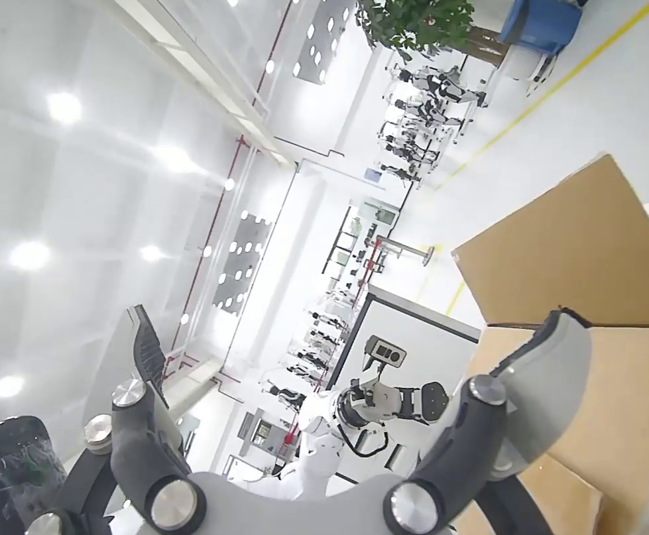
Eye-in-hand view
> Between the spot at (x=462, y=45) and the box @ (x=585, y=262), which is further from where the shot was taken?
The spot at (x=462, y=45).
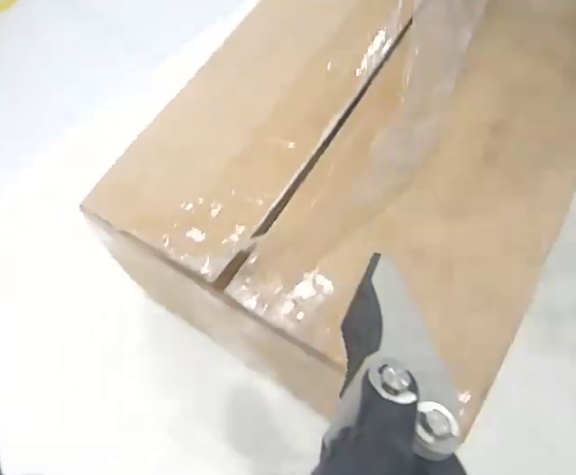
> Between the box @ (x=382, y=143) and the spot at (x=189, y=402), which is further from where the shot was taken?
The spot at (x=189, y=402).
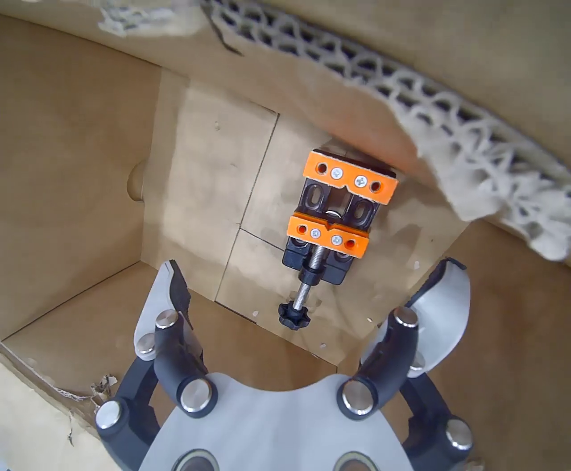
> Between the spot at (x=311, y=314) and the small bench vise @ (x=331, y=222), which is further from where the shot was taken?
The spot at (x=311, y=314).
